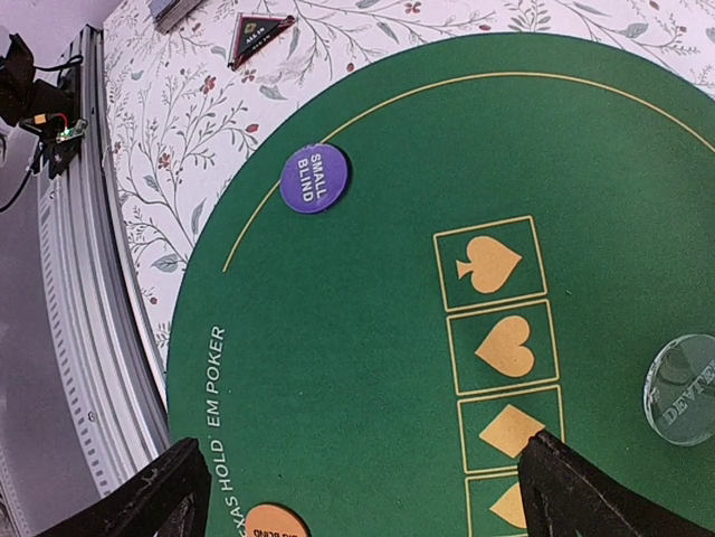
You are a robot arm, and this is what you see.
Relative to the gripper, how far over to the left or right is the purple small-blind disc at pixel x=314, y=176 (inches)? From here, 1.1 inches to the left.
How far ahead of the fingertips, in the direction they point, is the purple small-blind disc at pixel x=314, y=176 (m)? Close to 0.171 meters.
